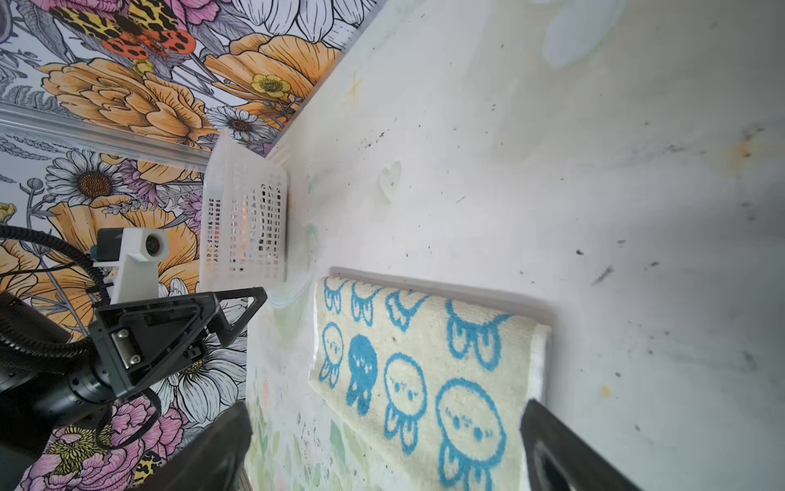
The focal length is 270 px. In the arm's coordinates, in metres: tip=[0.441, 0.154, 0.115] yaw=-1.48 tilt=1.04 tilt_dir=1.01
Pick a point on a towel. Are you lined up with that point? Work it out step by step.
Towel: at (429, 369)
Going straight down, the gripper lands at: (515, 368)
Error right in the picture ≈ -0.064 m
Error up in the picture ≈ -0.014 m
Picture right, in the arm's axes = (cos(yaw), sin(yaw)) = (cos(-1.48), sin(-1.48)) = (0.091, -0.996)
Picture up, in the arm's axes = (-sin(yaw), cos(yaw)) = (0.996, 0.091)
Move = error right × picture right + error up × picture up = -0.064 × (0.091, -0.996) + (-0.014) × (0.996, 0.091) = (-0.020, 0.062) m
New position = tip + move = (0.441, 0.154) + (-0.020, 0.062) = (0.421, 0.216) m
Distance to move = √((-0.020)² + 0.062²) = 0.065 m
Lined up (within 0.02 m)? 0.065 ≥ 0.02, so no
